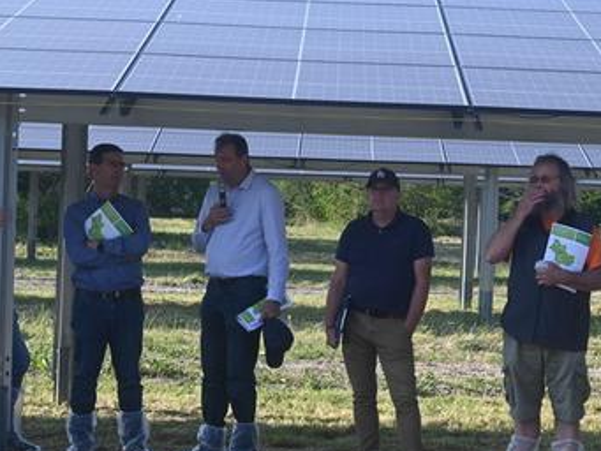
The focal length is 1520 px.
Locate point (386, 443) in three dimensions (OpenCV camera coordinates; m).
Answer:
(0.55, 1.39, 9.71)

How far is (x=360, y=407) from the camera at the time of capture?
8.42 m

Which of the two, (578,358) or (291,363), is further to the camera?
(291,363)

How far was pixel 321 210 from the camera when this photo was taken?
51.6 meters

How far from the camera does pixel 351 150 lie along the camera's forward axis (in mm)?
21018

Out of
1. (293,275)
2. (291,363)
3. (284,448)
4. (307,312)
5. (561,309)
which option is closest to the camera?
(561,309)

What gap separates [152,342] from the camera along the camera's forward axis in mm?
15447

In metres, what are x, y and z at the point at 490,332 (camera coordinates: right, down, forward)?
(2.25, 1.26, 17.89)

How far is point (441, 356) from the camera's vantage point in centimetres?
1540

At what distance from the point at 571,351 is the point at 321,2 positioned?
4.37 metres

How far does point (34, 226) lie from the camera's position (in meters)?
30.5

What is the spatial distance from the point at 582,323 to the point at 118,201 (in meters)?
2.70

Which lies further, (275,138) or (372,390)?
(275,138)

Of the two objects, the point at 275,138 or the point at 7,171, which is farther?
the point at 275,138

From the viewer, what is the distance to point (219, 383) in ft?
28.3

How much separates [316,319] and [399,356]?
10.6m

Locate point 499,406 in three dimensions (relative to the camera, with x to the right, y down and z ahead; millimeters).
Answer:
(1548, 1406, 11764)

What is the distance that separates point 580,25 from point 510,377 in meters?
3.60

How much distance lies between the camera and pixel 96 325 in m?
8.58

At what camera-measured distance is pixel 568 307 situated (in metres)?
7.82

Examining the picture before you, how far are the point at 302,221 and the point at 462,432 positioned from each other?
41.6 m

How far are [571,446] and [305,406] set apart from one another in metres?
3.71

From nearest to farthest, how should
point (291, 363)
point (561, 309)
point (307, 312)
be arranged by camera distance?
1. point (561, 309)
2. point (291, 363)
3. point (307, 312)
